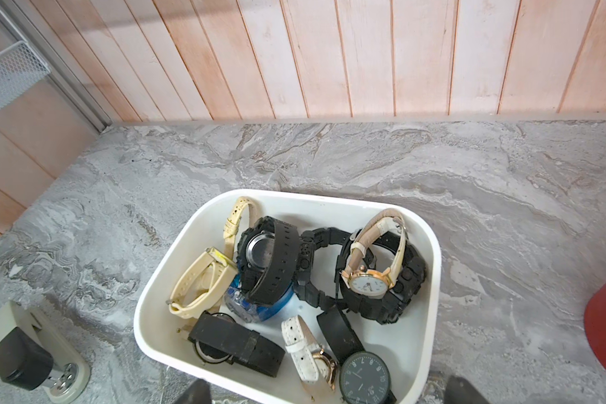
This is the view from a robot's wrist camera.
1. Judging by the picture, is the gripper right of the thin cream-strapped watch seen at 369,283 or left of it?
left
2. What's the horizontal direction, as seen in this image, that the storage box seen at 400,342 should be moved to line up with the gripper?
left
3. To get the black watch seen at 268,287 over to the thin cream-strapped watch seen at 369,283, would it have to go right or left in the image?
right
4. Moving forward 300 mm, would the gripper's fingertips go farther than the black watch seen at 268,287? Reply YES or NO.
YES.
